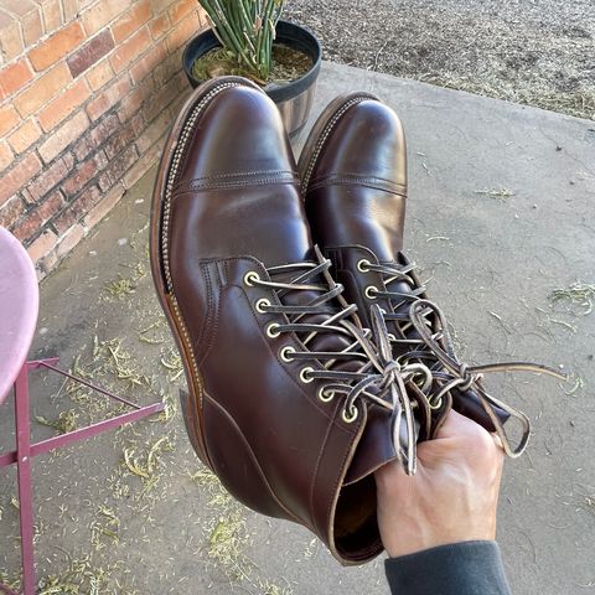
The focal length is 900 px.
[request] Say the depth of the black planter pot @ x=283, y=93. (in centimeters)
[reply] The black planter pot @ x=283, y=93 appears at a camera distance of 233.0 centimeters.
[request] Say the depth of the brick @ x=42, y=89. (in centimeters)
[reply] The brick @ x=42, y=89 appears at a camera distance of 209.9 centimeters.
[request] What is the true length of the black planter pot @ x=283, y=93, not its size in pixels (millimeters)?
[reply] The maximum extent of the black planter pot @ x=283, y=93 is roughly 365 millimeters.
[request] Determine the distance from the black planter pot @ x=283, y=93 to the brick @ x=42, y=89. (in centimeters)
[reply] The straight-line distance between the black planter pot @ x=283, y=93 and the brick @ x=42, y=89 is 60.3 centimeters.
